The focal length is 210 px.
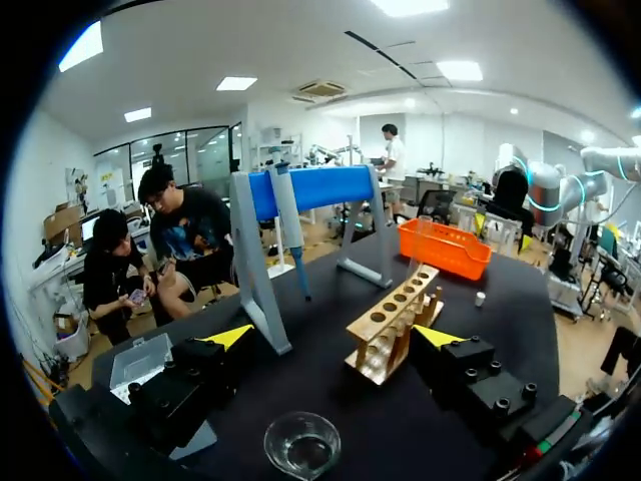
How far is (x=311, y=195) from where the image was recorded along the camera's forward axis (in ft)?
1.10

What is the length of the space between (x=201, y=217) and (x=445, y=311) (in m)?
1.28

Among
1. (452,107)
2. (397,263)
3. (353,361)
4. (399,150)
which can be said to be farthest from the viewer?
(452,107)

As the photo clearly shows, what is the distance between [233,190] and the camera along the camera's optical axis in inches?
10.16

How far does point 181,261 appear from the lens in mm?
1067

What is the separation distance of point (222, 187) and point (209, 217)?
4.83 meters

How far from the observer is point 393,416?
20.6 centimetres

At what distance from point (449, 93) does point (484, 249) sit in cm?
388.4

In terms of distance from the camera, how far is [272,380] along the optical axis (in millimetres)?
264

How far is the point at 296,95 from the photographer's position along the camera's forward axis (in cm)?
370.1

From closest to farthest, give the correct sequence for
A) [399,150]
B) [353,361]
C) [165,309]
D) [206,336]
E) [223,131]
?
[353,361]
[206,336]
[165,309]
[399,150]
[223,131]

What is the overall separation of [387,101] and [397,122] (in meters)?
1.17

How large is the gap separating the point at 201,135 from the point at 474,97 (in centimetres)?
623.2

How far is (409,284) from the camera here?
0.35 m

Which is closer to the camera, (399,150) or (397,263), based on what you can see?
(397,263)

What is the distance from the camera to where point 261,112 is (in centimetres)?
394.9

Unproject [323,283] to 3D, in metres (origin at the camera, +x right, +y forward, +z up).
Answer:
(-0.019, 0.511, -0.078)

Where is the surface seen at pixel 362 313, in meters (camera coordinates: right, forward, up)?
(0.062, 0.408, -0.124)

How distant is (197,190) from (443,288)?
1332mm

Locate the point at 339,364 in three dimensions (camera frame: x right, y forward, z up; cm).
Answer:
(1.3, 29.7, -17.6)

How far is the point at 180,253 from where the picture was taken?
106.0cm

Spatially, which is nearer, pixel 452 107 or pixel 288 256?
pixel 288 256

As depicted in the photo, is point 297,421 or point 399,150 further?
point 399,150
